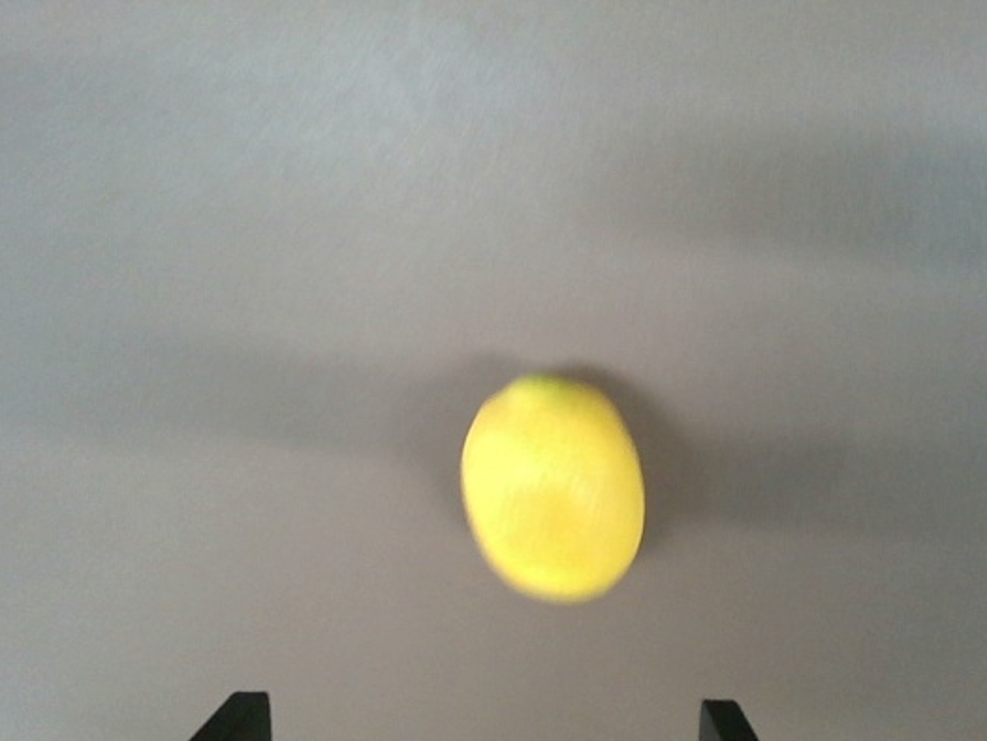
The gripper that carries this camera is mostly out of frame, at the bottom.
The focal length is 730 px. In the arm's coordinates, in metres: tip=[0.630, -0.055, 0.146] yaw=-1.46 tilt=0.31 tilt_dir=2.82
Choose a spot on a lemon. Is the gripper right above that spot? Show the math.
Lemon: pixel (551, 486)
Where the gripper would land: (538, 540)
Error right in the image ≈ 0.005 m
Error up in the image ≈ 0.021 m
Image right, in the arm's axes = (cos(yaw), sin(yaw)) = (cos(-1.46), sin(-1.46)) = (0.111, -0.994)
Image up, in the arm's axes = (-sin(yaw), cos(yaw)) = (0.994, 0.111)
Move = error right × image right + error up × image up = 0.005 × (0.111, -0.994) + 0.021 × (0.994, 0.111) = (0.021, -0.003) m
New position = tip + move = (0.630, -0.055) + (0.021, -0.003) = (0.651, -0.058) m
Length of the move = √(0.021² + (-0.003)²) = 0.021 m
Lined up (within 0.02 m)? 0.021 ≥ 0.02, so no
